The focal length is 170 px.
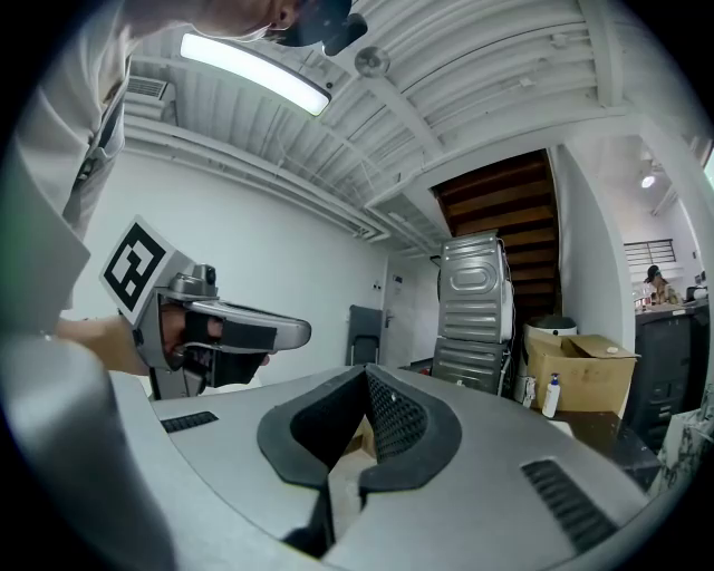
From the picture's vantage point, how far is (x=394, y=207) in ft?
7.54

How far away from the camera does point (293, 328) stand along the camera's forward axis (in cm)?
13.2

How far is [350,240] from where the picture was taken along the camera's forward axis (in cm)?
251.8

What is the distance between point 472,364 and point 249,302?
6.789 feet

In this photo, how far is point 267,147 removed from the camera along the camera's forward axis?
1.41 metres

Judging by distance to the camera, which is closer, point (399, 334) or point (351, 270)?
point (351, 270)

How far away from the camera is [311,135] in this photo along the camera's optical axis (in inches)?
51.00

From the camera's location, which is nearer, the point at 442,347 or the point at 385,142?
the point at 442,347

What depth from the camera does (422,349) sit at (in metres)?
3.52

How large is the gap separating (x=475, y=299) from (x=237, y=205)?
246.1cm

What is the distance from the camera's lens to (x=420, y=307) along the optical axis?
3.59 meters

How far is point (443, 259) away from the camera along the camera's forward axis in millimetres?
1321

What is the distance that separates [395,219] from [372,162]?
0.86 m

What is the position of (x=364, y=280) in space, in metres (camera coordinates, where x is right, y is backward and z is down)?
(0.033, -2.630, -0.068)

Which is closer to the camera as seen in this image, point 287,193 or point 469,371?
point 469,371

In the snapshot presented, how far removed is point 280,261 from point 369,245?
147.1 centimetres

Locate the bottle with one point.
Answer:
[551,395]

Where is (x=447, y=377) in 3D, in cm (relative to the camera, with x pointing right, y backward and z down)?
(63.7, -108.5, 69.0)
